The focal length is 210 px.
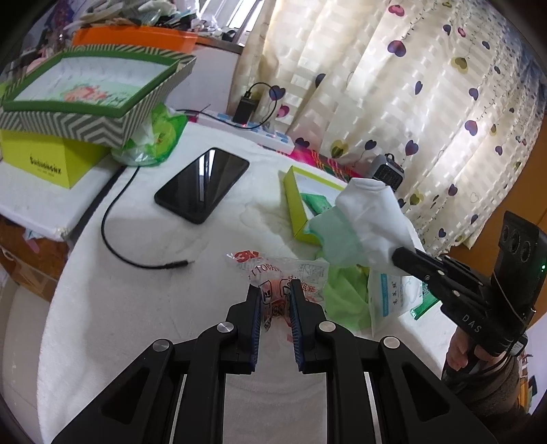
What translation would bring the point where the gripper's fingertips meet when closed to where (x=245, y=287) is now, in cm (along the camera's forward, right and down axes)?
(8.2, -2.8, 2.2)

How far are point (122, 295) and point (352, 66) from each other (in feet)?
2.087

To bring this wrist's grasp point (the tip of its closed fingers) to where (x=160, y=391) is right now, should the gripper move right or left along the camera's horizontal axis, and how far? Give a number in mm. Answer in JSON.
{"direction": "left", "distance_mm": 35}

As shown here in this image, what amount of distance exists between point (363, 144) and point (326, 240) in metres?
0.529

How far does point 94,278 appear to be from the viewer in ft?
0.461

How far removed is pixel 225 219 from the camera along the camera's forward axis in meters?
0.262

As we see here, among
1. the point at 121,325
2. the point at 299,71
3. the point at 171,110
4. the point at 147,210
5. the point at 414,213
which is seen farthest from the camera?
the point at 414,213

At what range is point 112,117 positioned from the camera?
117 mm

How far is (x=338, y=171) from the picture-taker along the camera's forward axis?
61.6 cm

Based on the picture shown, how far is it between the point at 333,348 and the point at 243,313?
0.140 feet

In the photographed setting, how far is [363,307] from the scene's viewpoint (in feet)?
0.784

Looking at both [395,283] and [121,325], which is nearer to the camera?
[121,325]

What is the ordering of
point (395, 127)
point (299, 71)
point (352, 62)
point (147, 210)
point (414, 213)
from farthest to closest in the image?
point (414, 213)
point (395, 127)
point (299, 71)
point (352, 62)
point (147, 210)

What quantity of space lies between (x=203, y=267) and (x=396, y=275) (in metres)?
0.189

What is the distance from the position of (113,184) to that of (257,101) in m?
0.443

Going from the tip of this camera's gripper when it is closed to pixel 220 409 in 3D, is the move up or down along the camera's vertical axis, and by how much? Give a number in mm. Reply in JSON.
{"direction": "down", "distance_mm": 18}

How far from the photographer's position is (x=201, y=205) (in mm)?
246

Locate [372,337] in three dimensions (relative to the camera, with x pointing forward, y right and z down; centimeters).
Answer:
(23.4, 13.4, 14.3)

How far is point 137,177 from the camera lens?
0.240 m

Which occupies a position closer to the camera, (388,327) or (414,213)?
(388,327)

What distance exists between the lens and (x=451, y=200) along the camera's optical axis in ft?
2.559

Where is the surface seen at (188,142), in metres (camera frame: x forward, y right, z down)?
(0.333, -0.151, -0.161)

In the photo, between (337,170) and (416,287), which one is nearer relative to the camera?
(416,287)

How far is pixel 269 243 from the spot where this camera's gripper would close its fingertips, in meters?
0.138

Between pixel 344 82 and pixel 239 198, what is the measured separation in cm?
43.7

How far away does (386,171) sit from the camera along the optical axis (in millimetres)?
524

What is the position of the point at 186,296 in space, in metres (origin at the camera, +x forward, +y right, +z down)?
(0.179, -0.080, 0.060)
